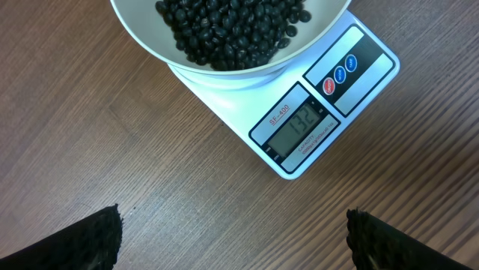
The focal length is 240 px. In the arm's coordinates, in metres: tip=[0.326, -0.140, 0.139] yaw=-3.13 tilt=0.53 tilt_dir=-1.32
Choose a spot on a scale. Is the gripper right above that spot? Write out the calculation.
Scale: at (288, 115)
Where the gripper would land: (259, 178)
Gap right in the image ≈ 0.028 m
Gap up in the image ≈ 0.061 m
Image right, in the arm's axes = (cos(yaw), sin(yaw)) = (cos(-3.13), sin(-3.13)) = (-1.000, -0.012)
Image up, in the arm's axes = (-sin(yaw), cos(yaw)) = (0.012, -1.000)
Move = gap right * image right + gap up * image up = 0.028 * (-1.000, -0.012) + 0.061 * (0.012, -1.000) = (-0.027, -0.061) m
Goal = tip + move = (0.326, -0.140) + (-0.027, -0.061) = (0.299, -0.201) m
Length of the move = sqrt((-0.027)^2 + (-0.061)^2) = 0.067 m
Lined up (within 0.02 m)? 0.067 >= 0.02, so no
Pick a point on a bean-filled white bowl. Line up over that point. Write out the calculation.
Bean-filled white bowl: at (145, 25)
Where the gripper would land: (259, 178)
Gap right in the image ≈ -0.081 m
Gap up in the image ≈ 0.119 m
Image right, in the arm's axes = (cos(yaw), sin(yaw)) = (cos(-3.13), sin(-3.13)) = (-1.000, -0.012)
Image up, in the arm's axes = (-sin(yaw), cos(yaw)) = (0.012, -1.000)
Move = gap right * image right + gap up * image up = -0.081 * (-1.000, -0.012) + 0.119 * (0.012, -1.000) = (0.082, -0.118) m
Goal = tip + move = (0.326, -0.140) + (0.082, -0.118) = (0.408, -0.258) m
Length of the move = sqrt(0.082^2 + (-0.118)^2) = 0.144 m
Lined up before the move (within 0.02 m)? 0.144 >= 0.02, so no
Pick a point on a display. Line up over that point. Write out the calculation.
Display: at (304, 119)
Where the gripper would land: (259, 178)
Gap right in the image ≈ 0.043 m
Gap up in the image ≈ 0.057 m
Image right, in the arm's axes = (cos(yaw), sin(yaw)) = (cos(-3.13), sin(-3.13)) = (-1.000, -0.012)
Image up, in the arm's axes = (-sin(yaw), cos(yaw)) = (0.012, -1.000)
Move = gap right * image right + gap up * image up = 0.043 * (-1.000, -0.012) + 0.057 * (0.012, -1.000) = (-0.042, -0.058) m
Goal = tip + move = (0.326, -0.140) + (-0.042, -0.058) = (0.284, -0.198) m
Length of the move = sqrt((-0.042)^2 + (-0.058)^2) = 0.072 m
Lined up before the move (within 0.02 m)? 0.072 >= 0.02, so no
